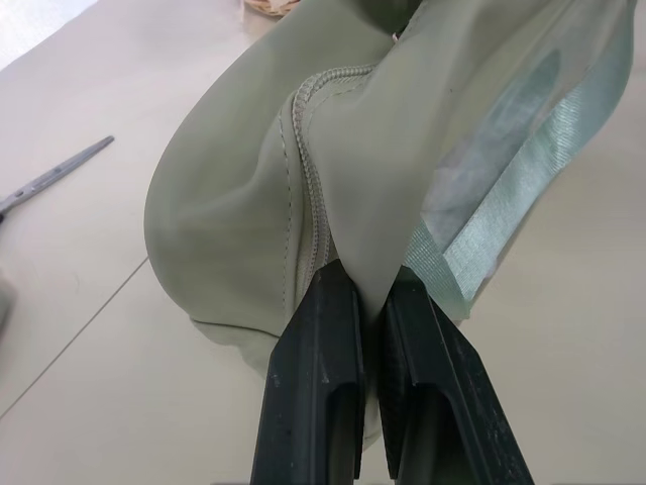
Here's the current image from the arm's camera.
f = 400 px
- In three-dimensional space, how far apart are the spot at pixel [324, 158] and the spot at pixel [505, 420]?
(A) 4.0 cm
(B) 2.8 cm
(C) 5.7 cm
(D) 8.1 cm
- C
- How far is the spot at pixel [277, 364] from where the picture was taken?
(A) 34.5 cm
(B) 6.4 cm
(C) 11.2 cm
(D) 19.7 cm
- B
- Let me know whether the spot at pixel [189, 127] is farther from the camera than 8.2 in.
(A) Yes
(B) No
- B
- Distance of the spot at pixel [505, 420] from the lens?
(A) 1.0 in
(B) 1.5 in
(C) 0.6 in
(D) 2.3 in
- D
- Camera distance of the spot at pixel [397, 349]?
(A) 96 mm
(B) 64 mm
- B
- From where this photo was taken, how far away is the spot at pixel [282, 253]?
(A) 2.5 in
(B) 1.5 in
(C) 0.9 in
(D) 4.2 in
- D
